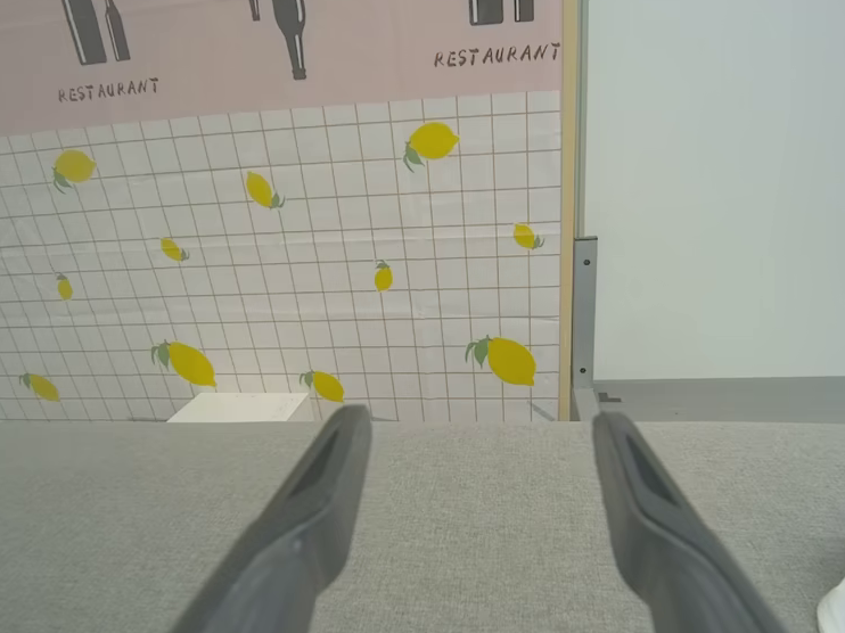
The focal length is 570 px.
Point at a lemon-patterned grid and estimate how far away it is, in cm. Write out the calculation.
Pixel: (205, 270)
Edges: (203, 116), (222, 390)
Span in the image = sqrt((222 - 203)**2 + (390 - 116)**2) = 275 px
Physical span ~ 46.5 cm
Distance from the camera = focal length * physical span / span in the image = 570 * 46.5 / 275 = 96.4 cm
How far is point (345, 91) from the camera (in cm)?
80.3
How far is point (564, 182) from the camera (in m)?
0.817
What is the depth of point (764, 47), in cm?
86.3
